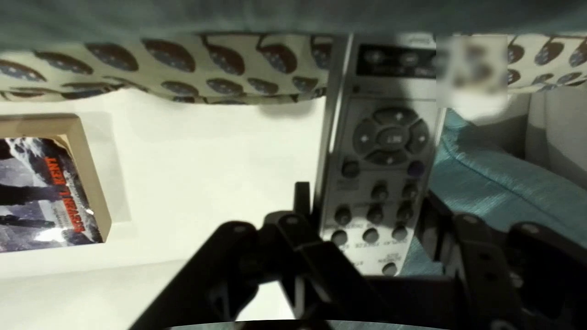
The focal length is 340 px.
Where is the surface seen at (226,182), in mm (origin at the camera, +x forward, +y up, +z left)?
(313, -15, 64)

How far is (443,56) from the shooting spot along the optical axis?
0.12 metres

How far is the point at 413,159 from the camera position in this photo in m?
0.14

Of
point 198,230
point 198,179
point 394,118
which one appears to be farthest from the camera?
point 198,230

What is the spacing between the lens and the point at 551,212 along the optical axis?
0.24 m

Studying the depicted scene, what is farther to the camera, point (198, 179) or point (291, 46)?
point (198, 179)

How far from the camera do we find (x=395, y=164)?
135 millimetres

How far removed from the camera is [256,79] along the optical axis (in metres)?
0.15

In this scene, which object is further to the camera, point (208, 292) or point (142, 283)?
point (142, 283)

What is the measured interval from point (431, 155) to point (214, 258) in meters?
0.09

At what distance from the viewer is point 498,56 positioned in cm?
17.6

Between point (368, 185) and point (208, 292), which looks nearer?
point (208, 292)

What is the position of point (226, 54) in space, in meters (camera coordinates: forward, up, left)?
(0.137, 0.046, 0.028)

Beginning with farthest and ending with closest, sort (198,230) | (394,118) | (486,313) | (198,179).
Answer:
(198,230)
(198,179)
(394,118)
(486,313)

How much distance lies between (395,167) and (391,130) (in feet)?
0.05

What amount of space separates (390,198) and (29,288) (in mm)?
394

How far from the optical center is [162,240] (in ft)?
1.11

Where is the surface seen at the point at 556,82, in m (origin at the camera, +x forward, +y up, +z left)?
(0.210, 0.052, -0.162)

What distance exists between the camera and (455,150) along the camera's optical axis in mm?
300

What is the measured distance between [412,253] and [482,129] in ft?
0.53

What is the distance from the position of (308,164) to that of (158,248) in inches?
6.89

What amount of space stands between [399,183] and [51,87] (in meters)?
0.15

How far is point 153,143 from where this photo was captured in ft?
0.90
